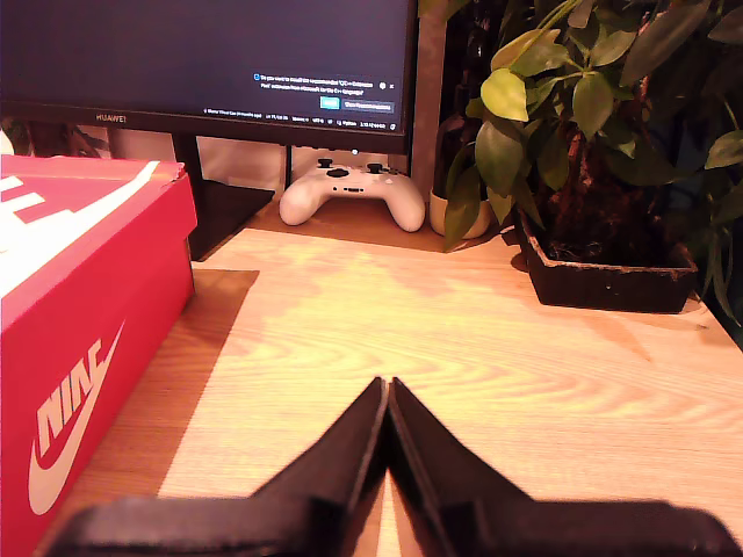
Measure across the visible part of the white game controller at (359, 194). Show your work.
Actual size ≈ 14.8 cm
Edge pixels: (285, 190), (422, 198)
Size in pixels = √((422 - 285)² + (198 - 190)²) = 137 px
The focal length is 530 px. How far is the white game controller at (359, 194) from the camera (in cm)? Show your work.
Depth = focal length × actual size / size in pixels = 530 × 14.8 / 137 = 57.3 cm
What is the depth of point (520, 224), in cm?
50.1
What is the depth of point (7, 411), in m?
0.211
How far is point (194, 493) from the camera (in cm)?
27.4
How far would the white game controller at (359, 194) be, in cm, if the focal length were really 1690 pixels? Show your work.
Depth = focal length × actual size / size in pixels = 1690 × 14.8 / 137 = 182.6 cm
